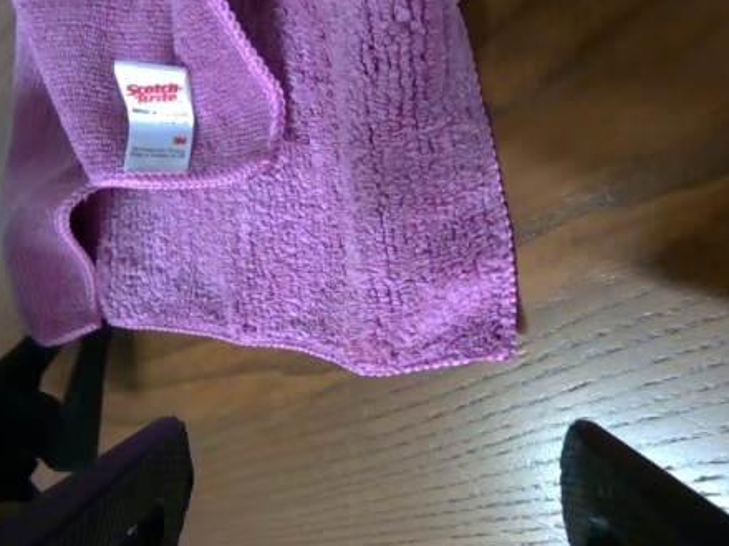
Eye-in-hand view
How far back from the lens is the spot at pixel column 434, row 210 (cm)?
Approx. 14.0 centimetres.

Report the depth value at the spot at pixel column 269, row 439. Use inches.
Approx. 8.0 inches.

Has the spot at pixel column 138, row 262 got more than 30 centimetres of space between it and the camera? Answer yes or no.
No.

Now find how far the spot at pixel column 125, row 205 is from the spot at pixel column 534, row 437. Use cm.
Approx. 15.7 centimetres.

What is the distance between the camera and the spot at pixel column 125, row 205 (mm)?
Approx. 195 millimetres.

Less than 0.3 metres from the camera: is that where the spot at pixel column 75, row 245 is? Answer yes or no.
Yes.

